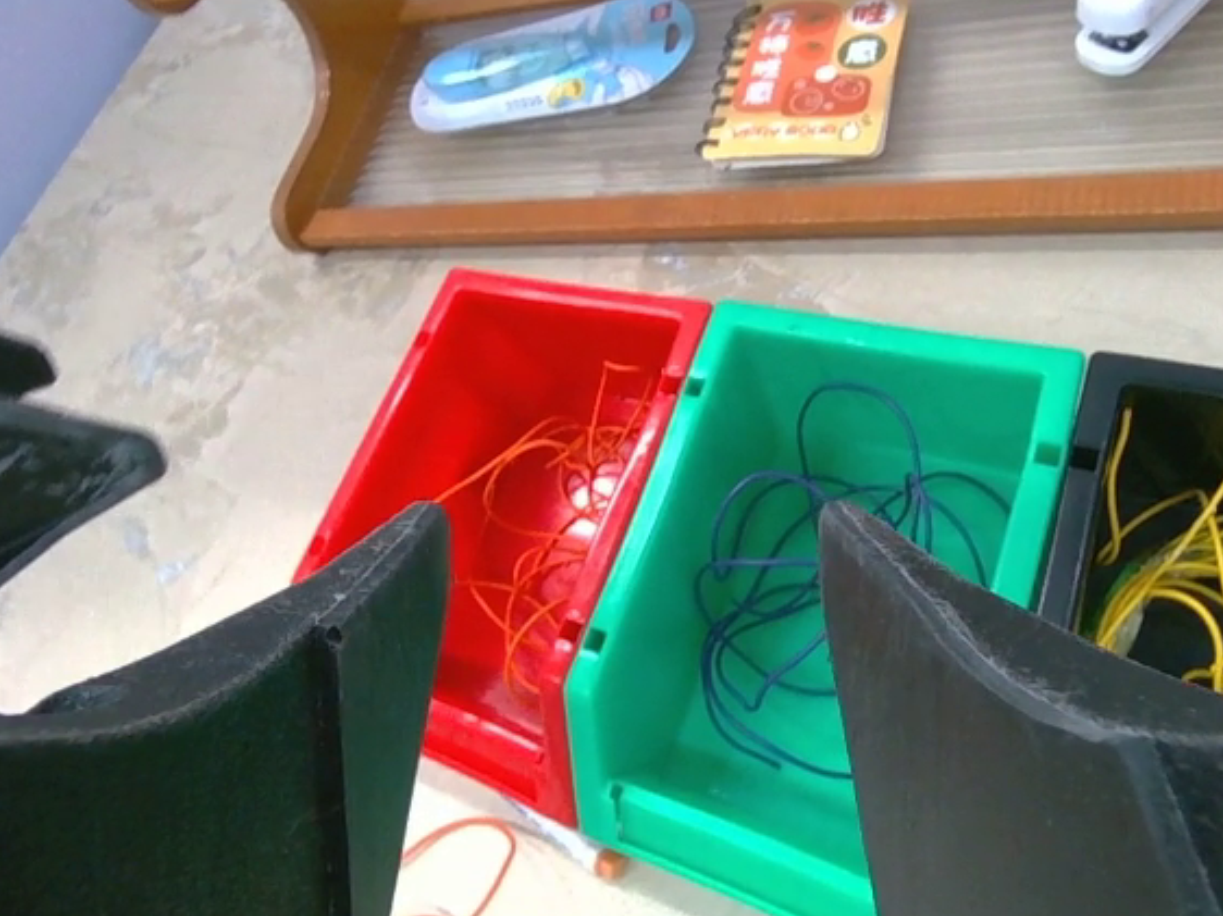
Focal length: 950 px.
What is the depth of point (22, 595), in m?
0.51
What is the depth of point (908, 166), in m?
0.41
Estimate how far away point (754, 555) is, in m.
0.36
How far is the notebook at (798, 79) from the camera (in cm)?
44.2
